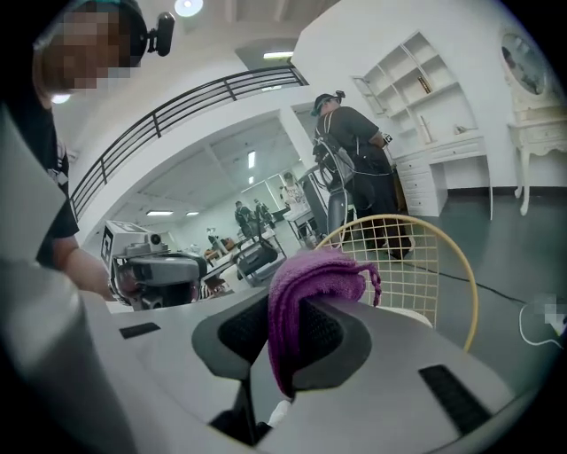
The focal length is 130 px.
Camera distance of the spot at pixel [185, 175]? 2.74 m.
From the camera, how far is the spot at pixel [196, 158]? 2.45 m.
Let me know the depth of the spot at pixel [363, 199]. 0.90 m.
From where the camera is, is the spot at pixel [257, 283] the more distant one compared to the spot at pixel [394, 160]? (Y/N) Y.
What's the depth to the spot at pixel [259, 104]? 1.86 m.
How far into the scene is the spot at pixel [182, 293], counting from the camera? 0.14 m.
